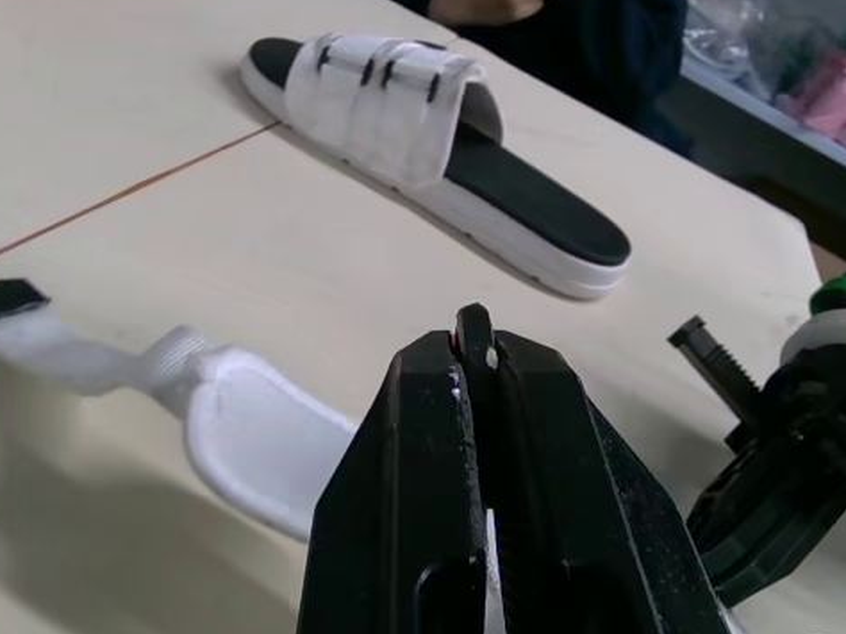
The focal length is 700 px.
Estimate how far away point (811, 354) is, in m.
0.248
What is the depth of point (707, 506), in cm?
24.0
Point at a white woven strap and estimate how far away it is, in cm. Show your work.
Location: (377, 99)
Opposite edges: (374, 175), (415, 42)
Apparent size = √((415 − 374)² + (175 − 42)²) = 139 px
True size ≈ 7.8 cm
Distance from the camera = focal length × true size ÷ apparent size = 700 × 7.8 ÷ 139 = 39.3 cm
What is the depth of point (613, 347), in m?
0.367
